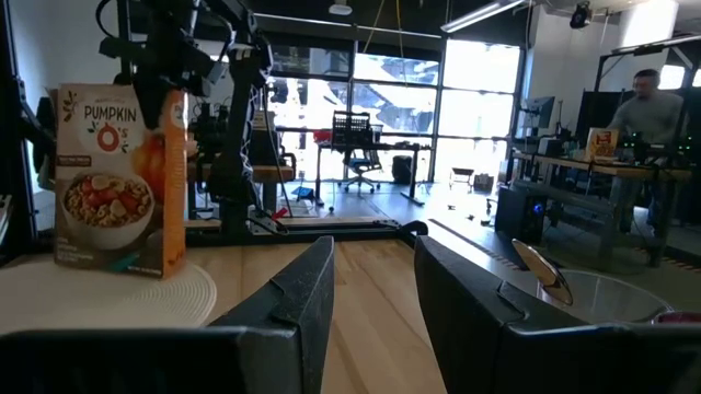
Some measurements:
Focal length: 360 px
**I need to know which is nearer the camera, point 157,65 or point 632,25.**
Point 157,65 is closest.

**I need to know which is nearer the camera, point 429,78 or point 621,216.**
Point 621,216 is closest.

**I need to know which is nearer the camera, point 386,364 or point 634,116.**
Point 386,364 is closest.

